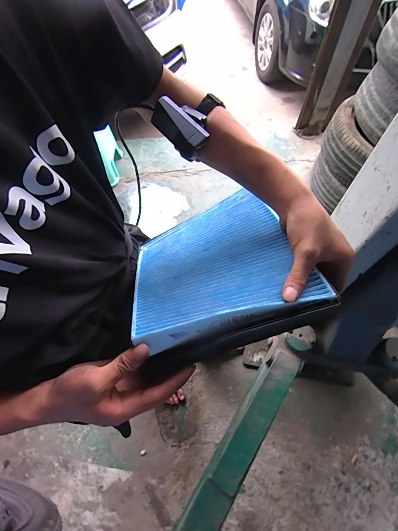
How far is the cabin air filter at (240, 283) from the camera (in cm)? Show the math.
Endpoints: (131, 342), (320, 272)
True size: about 27.3 cm
Size in the image = sqrt((320 - 131)^2 + (342 - 272)^2) = 202 px
Focal length: about 260 px
Depth = focal length * true size / size in the image = 260 * 27.3 / 202 = 35.1 cm
